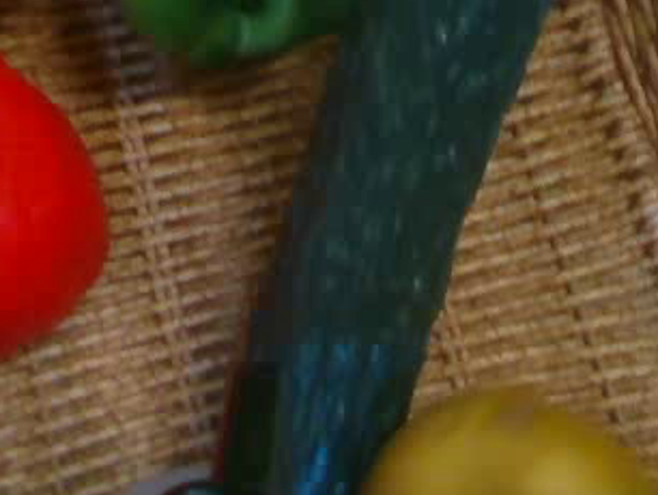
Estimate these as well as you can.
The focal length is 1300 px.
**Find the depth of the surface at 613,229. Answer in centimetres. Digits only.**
28

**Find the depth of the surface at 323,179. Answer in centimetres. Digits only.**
23

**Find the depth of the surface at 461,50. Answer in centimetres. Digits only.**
22

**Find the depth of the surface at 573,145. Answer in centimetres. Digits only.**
29

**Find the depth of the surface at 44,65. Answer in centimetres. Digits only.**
30

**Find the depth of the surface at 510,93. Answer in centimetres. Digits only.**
23

